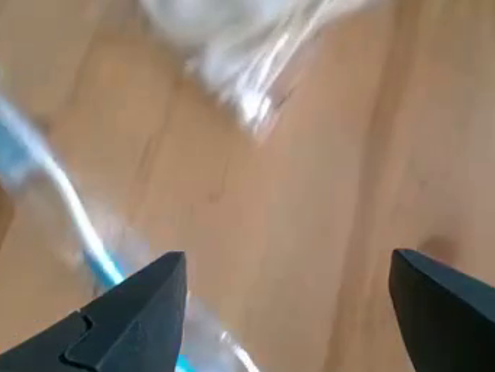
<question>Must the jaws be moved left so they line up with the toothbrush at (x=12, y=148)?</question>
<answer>Yes</answer>
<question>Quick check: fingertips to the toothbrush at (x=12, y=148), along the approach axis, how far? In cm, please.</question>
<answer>6.9 centimetres</answer>
